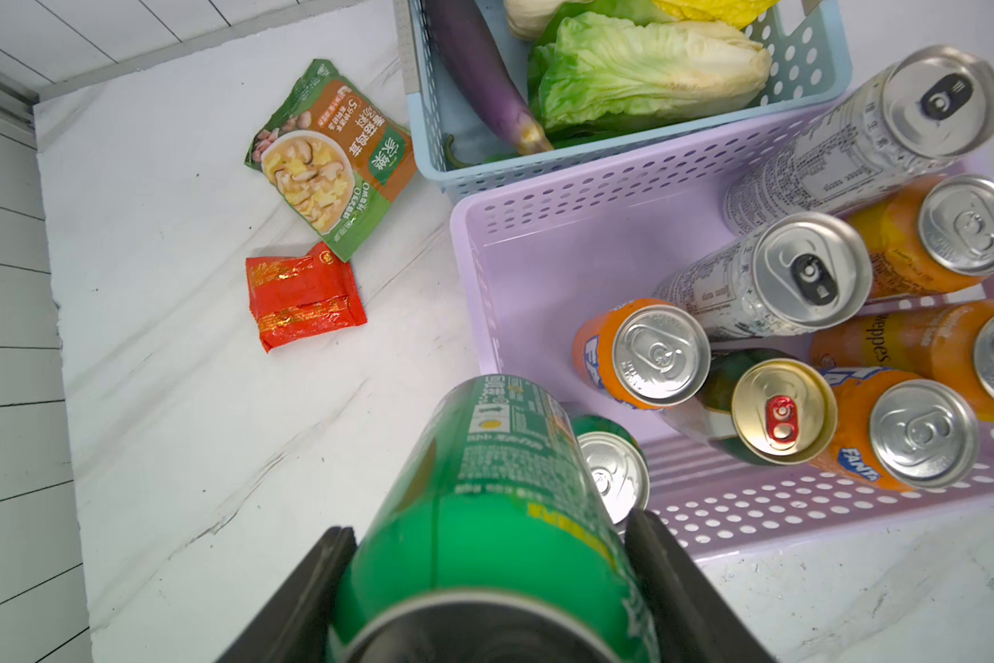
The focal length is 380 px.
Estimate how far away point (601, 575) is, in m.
0.06
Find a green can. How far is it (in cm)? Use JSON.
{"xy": [486, 481], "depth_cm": 7.2}
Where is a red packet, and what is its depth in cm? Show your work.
Position in the image: (302, 294)
Endpoints: (249, 307), (354, 277)
Size in pixels = √((354 − 249)² + (307 − 277)²) = 109 px
Real size ≈ 9.4 cm
Depth = focal length × real size ÷ size in pixels = 380 × 9.4 ÷ 109 = 32.8 cm
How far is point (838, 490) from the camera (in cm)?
26.3
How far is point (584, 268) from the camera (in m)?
0.33
